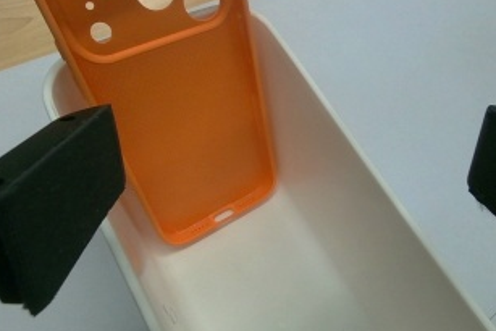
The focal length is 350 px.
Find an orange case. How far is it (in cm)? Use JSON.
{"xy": [172, 70], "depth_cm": 15.2}
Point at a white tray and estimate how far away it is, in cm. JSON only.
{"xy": [319, 270], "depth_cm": 20.5}
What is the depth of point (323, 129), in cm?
15.3
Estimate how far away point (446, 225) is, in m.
0.23
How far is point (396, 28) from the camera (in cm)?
30.7
